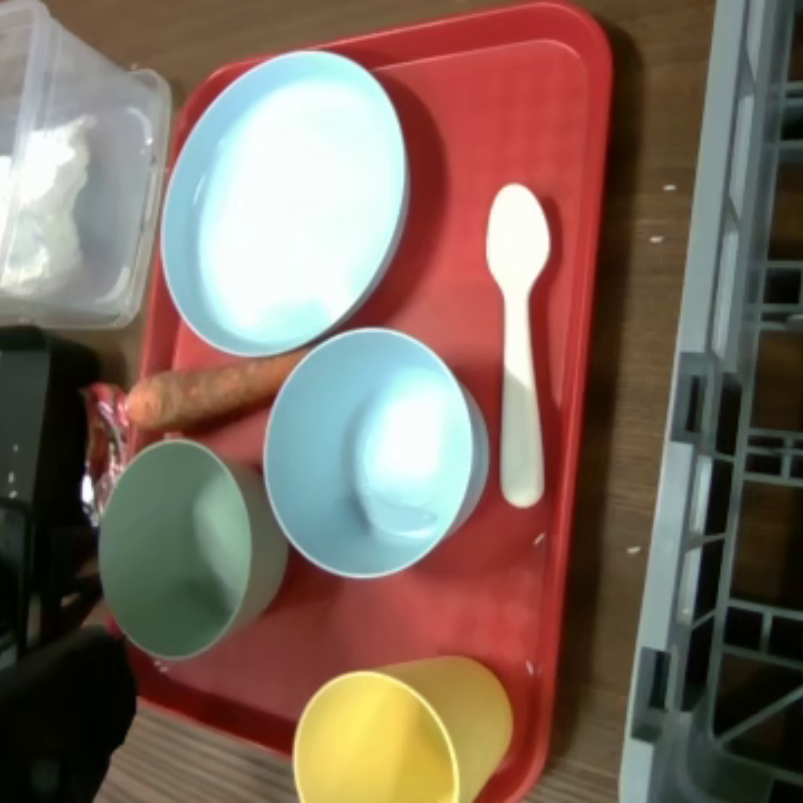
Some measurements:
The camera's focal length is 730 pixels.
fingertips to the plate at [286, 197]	39.9 centimetres.
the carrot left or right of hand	Left.
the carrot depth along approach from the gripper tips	31.4 centimetres.
